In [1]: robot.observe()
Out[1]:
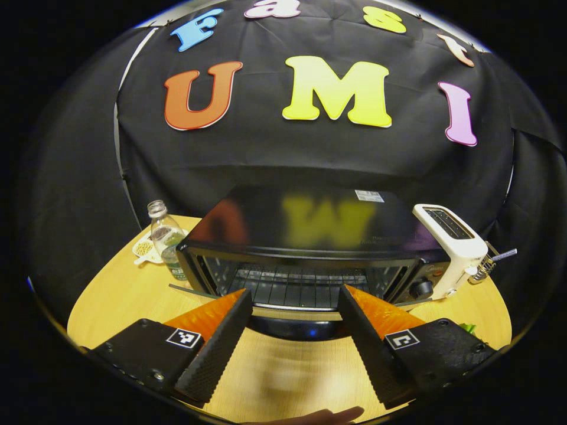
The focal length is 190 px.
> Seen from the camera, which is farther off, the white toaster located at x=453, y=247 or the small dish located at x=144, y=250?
The small dish.
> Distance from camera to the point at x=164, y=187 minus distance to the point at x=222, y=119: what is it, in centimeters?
12.0 cm.
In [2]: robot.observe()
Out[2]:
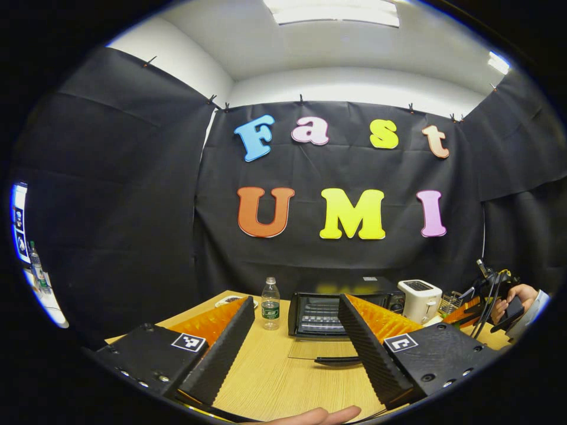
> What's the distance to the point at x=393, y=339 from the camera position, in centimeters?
5.8 cm.
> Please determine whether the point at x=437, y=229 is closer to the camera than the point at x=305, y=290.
No.
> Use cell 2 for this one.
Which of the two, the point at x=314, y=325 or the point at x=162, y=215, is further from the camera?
The point at x=162, y=215.
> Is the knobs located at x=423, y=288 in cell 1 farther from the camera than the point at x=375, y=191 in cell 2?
No.
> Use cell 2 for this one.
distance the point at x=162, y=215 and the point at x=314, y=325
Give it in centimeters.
83.5 cm.
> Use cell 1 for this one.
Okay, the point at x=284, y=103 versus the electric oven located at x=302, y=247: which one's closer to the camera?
The electric oven located at x=302, y=247.
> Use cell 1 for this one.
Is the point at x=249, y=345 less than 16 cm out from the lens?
No.
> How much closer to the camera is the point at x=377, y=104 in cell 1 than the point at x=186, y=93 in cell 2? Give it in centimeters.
40.0 cm.
